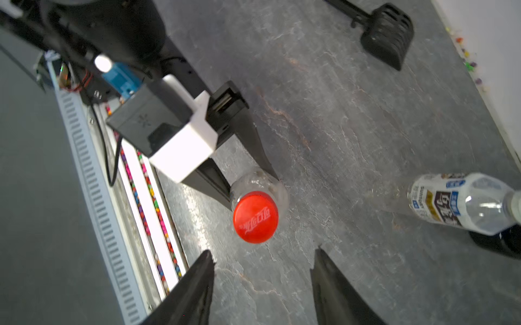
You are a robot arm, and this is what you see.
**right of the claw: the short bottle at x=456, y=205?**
Yes.

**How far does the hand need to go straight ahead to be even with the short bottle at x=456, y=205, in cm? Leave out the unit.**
10.1

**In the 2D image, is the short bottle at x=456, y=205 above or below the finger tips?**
Above.

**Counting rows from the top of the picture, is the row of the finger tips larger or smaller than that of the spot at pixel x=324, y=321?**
Smaller.

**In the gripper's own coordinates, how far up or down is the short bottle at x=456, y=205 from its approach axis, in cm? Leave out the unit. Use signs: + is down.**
4.9

